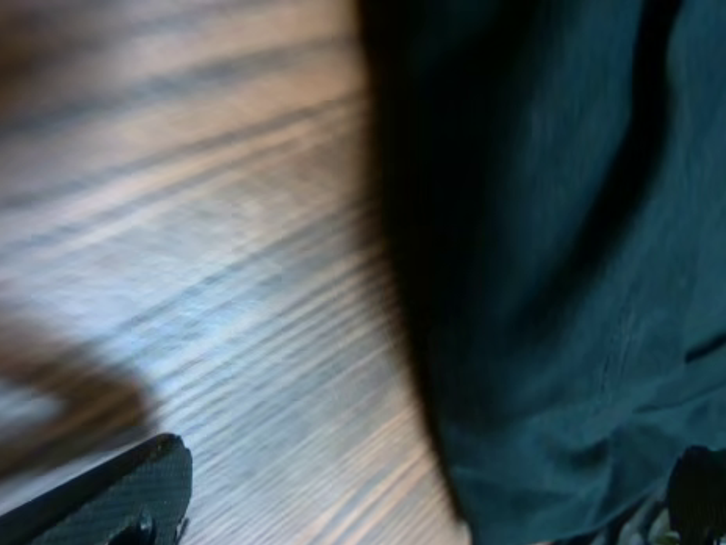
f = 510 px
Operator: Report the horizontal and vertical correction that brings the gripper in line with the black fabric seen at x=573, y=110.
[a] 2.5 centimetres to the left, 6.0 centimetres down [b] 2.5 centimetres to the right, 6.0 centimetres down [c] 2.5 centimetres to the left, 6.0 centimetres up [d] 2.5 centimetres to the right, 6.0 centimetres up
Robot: d
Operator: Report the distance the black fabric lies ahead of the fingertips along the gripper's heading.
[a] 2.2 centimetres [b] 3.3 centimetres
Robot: a
